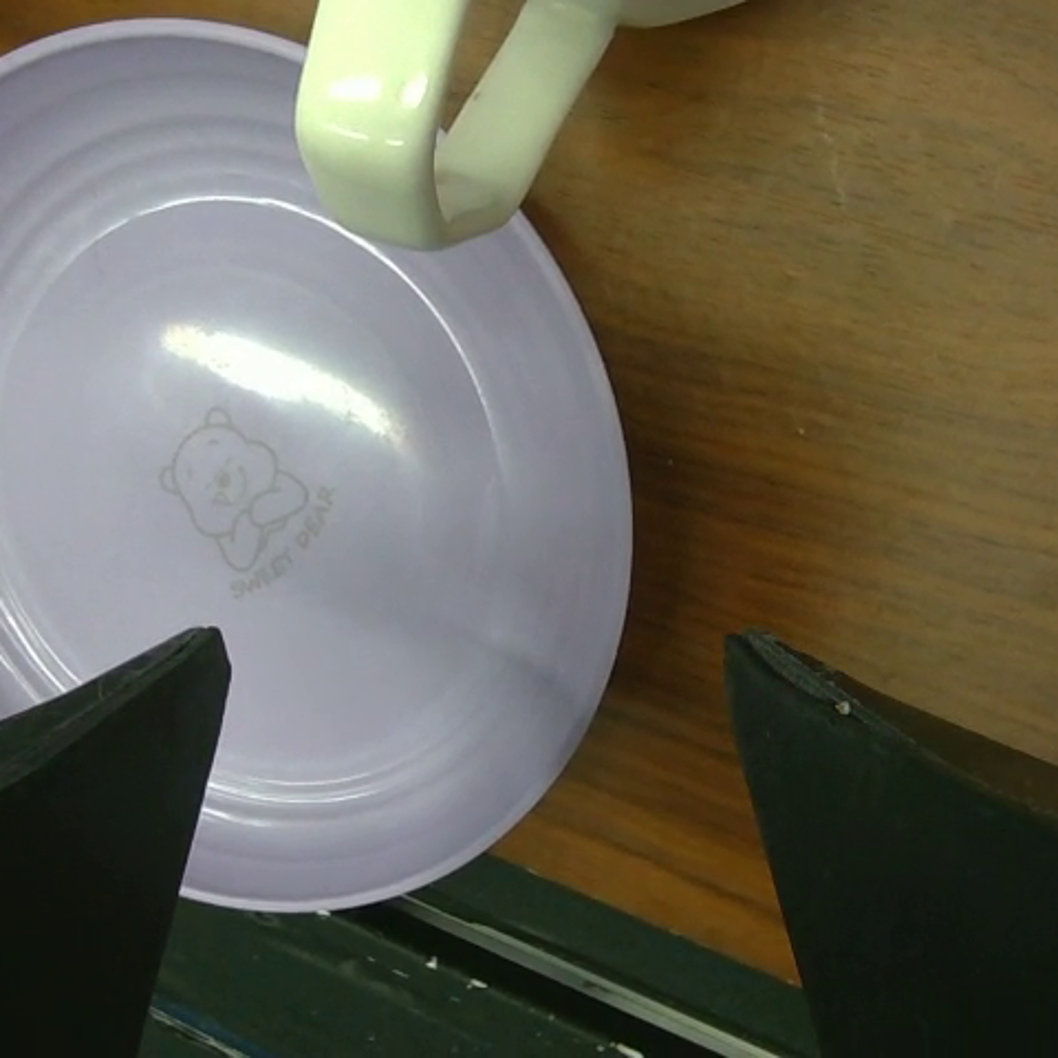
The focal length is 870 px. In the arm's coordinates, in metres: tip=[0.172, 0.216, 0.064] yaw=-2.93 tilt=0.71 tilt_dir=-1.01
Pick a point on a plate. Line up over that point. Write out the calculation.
Plate: at (197, 441)
Going straight down, the gripper lands at: (527, 583)
Error right in the image ~ -0.084 m
Error up in the image ~ 0.028 m
Image right, in the arm's axes = (cos(yaw), sin(yaw)) = (cos(-2.93), sin(-2.93)) = (-0.978, -0.210)
Image up, in the arm's axes = (-sin(yaw), cos(yaw)) = (0.210, -0.978)
Move = error right * image right + error up * image up = -0.084 * (-0.978, -0.210) + 0.028 * (0.210, -0.978) = (0.088, -0.010) m
New position = tip + move = (0.172, 0.216) + (0.088, -0.010) = (0.260, 0.206) m
Distance to move = sqrt(0.088**2 + (-0.010)**2) = 0.089 m
Lined up before moving (within 0.02 m)? 0.089 >= 0.02, so no
